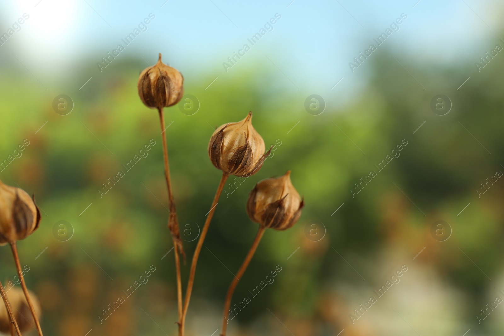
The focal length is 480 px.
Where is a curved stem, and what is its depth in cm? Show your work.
Location: (166, 156)
Opposite edges: (160, 108), (171, 203)
Size in pixels = sqrt((171 - 160)^2 + (203 - 108)^2) = 96 px
Physical size ≈ 1.3 cm
Depth = focal length * physical size / size in pixels = 480 * 1.3 / 96 = 6.5 cm
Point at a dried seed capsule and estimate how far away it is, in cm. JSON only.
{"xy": [237, 148], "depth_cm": 6.6}
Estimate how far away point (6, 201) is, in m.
0.057
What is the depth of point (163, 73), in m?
0.070
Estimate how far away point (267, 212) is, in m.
0.071
